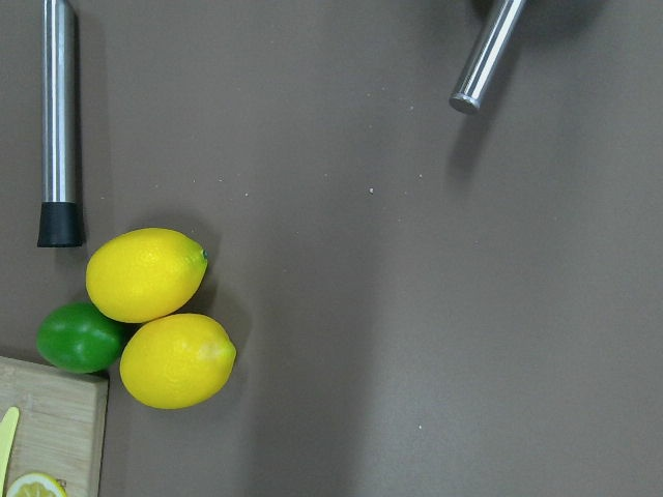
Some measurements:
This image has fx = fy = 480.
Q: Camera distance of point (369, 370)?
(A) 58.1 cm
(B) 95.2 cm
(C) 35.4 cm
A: C
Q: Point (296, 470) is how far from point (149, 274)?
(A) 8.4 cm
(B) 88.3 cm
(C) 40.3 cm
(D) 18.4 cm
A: D
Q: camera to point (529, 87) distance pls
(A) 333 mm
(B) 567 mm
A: A
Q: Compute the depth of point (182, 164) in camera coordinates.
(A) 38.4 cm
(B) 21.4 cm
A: A
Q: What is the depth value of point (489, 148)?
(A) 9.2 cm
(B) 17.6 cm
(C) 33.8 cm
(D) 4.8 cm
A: C
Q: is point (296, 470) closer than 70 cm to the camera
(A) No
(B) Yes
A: B
